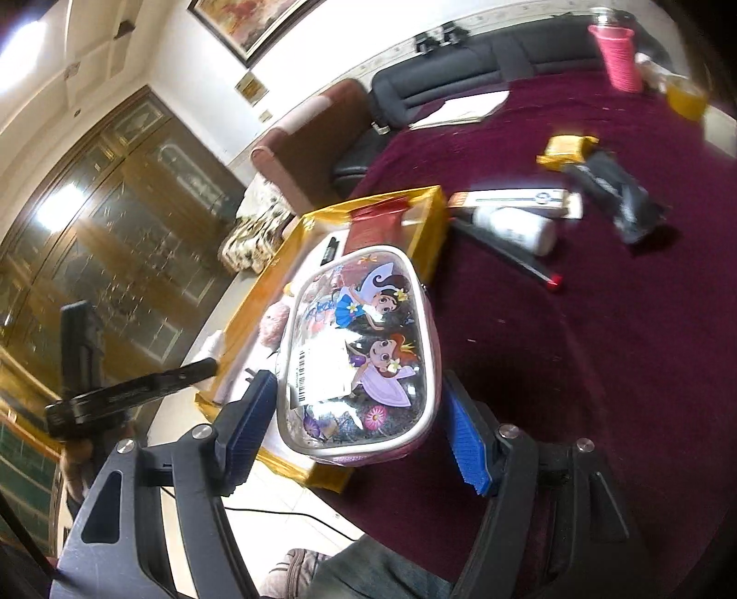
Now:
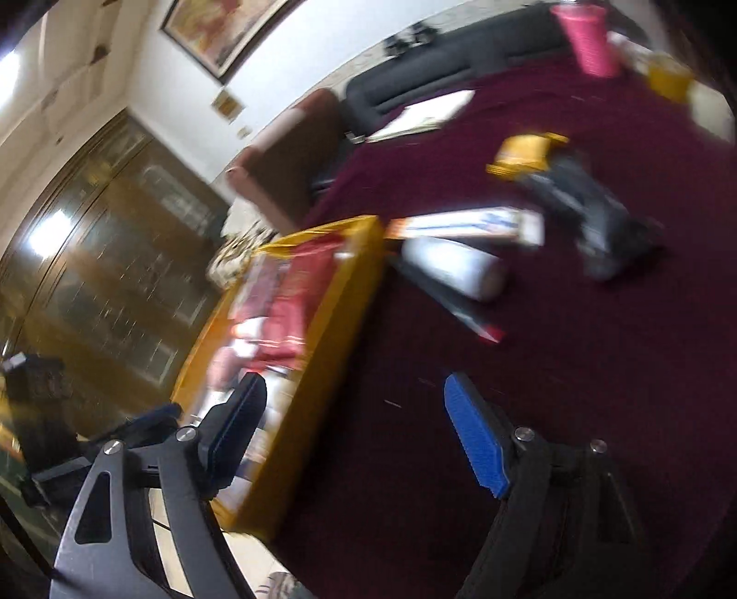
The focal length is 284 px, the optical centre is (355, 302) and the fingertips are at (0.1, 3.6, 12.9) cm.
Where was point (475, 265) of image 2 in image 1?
[539, 228]
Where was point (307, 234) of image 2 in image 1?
[364, 201]
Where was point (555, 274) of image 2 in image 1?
[595, 239]
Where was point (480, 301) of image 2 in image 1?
[538, 256]
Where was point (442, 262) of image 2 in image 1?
[508, 224]
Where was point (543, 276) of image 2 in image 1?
[586, 240]
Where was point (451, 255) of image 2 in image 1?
[518, 218]
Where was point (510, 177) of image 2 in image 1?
[553, 165]
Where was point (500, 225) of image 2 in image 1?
[551, 201]
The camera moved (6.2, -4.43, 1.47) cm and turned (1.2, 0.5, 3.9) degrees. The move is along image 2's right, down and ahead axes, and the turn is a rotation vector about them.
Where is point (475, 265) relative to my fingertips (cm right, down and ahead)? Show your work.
Match in image 1: (539, 228)
Lens distortion: too large to triangulate
Depth by eye ≈ 18.2 cm
Right of the camera ≈ 8.3 cm
Down from the camera ≈ -2.5 cm
Offset = (right, down, depth) − fingertips = (8.3, -2.5, 18.2) − (0.1, 3.6, 12.9) = (8.2, -6.1, 5.3) cm
Is that point where the fingertips would close? no
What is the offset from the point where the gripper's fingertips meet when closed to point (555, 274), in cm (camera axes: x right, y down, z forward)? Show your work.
Match in image 1: (595, 239)
Lens distortion: too large to triangulate
Depth by eye ≈ 16.4 cm
Right of the camera ≈ 14.2 cm
Down from the camera ≈ -2.0 cm
Offset = (right, down, depth) − fingertips = (14.2, -2.0, 16.4) − (0.1, 3.6, 12.9) = (14.1, -5.6, 3.5) cm
Is that point where the fingertips would close? no
